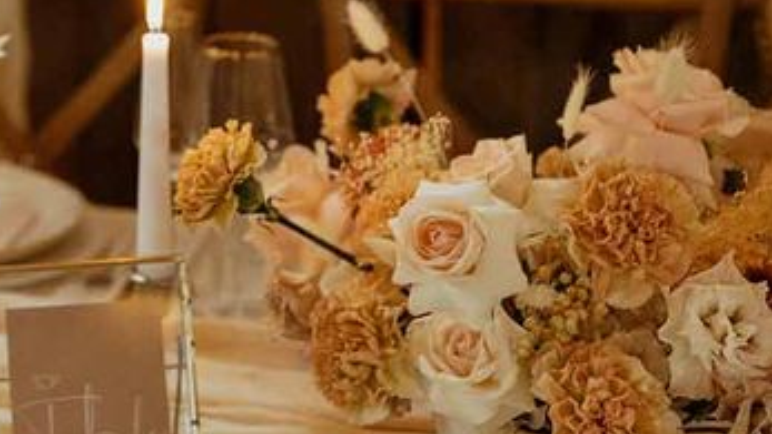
the wine glass located at <223, 101> max extent (feet): 0.7
the flower arrangement in white vase located at <526, 288> distance to camera (feet): 7.1
